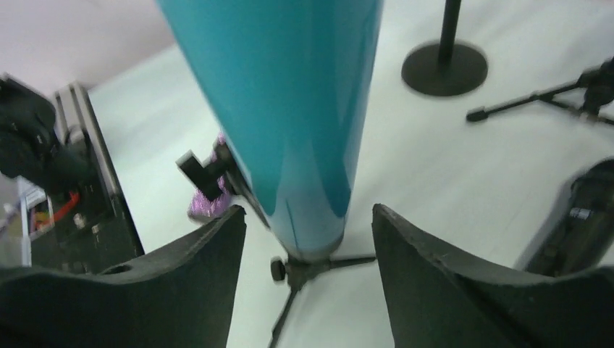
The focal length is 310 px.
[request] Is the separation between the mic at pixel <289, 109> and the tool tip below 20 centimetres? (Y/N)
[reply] Y
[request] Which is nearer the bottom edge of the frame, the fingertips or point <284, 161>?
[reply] the fingertips
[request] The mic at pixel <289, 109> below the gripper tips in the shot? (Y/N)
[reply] N
